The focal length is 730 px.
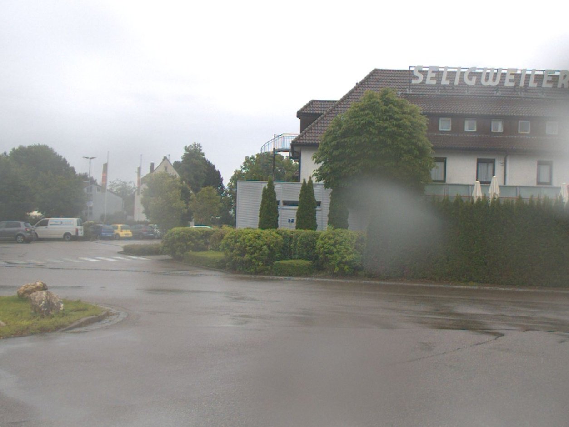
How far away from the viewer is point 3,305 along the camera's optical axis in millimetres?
15389

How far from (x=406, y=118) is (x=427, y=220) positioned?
633cm

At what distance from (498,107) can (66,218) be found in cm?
3734

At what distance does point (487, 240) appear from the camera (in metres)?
25.7

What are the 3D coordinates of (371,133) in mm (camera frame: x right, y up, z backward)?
(3696, 3232, -31043)

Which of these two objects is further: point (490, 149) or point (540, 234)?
point (490, 149)

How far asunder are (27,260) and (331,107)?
25557 millimetres

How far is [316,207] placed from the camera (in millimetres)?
40207

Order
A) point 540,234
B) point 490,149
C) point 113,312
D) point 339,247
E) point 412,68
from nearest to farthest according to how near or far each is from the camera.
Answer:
point 113,312 → point 540,234 → point 339,247 → point 490,149 → point 412,68

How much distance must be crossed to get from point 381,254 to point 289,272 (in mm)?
3629

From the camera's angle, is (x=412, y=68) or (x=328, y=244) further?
(x=412, y=68)

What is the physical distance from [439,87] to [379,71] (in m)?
4.49

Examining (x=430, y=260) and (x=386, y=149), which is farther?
(x=386, y=149)

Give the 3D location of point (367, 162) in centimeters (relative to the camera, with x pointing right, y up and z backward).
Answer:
(346, 202, -3063)

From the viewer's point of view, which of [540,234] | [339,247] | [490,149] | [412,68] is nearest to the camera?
[540,234]

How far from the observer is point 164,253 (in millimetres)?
34617

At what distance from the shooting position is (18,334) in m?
10.5

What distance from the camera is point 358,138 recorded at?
30768 millimetres

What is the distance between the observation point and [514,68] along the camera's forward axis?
50993 millimetres

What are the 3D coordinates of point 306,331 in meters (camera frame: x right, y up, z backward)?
(0.35, -1.79, -11.66)

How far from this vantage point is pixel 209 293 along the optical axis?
1933 centimetres

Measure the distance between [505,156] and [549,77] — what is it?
759 cm

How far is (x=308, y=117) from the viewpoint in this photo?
52.2 meters
